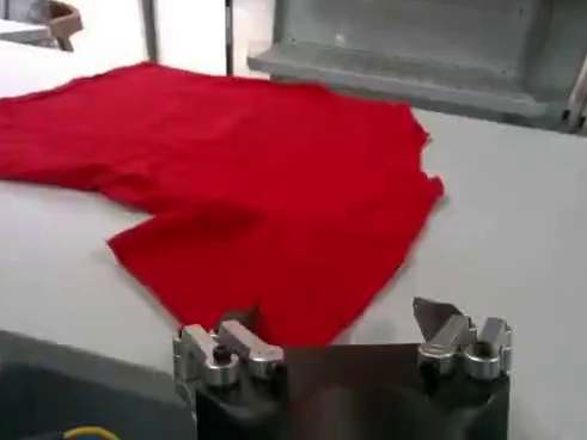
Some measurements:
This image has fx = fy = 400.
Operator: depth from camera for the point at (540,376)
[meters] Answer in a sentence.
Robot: Seen from the camera, the point at (540,376) lies at a depth of 0.204 meters.
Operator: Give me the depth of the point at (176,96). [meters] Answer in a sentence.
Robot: Seen from the camera, the point at (176,96) lies at a depth of 0.597 meters.
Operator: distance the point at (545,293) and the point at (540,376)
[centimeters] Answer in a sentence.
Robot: Taking depth into account, the point at (545,293) and the point at (540,376) are 8.3 centimeters apart.
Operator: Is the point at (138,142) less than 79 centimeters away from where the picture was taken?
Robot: yes
